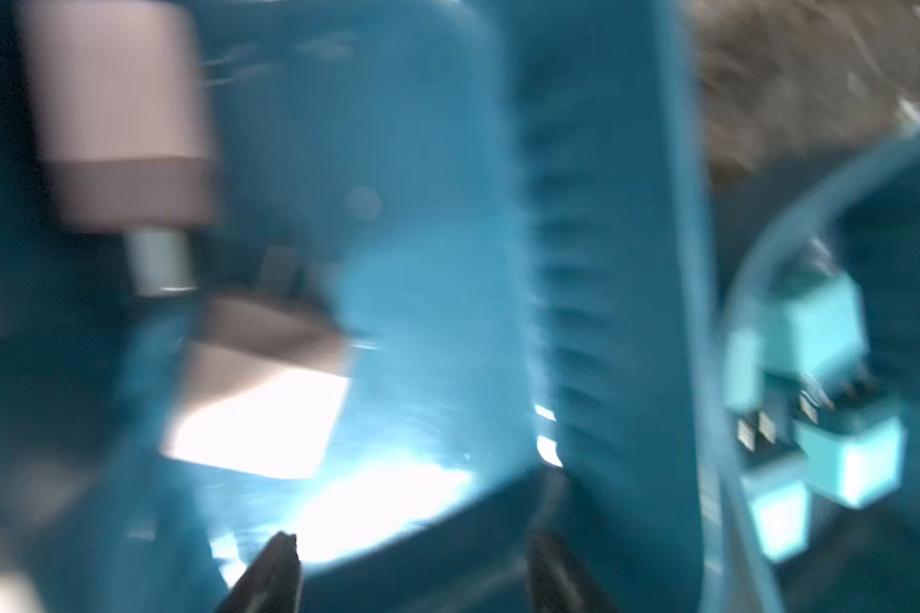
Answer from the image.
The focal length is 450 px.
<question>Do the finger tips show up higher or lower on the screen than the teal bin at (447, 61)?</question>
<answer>In the picture, the finger tips appear lower than the teal bin at (447, 61).</answer>
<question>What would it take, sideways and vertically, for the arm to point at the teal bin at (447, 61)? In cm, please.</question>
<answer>Shift it 1.3 centimeters right and 8.7 centimeters up.</answer>
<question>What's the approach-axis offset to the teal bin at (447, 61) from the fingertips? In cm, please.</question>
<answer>11.2 centimeters from the fingertips.</answer>
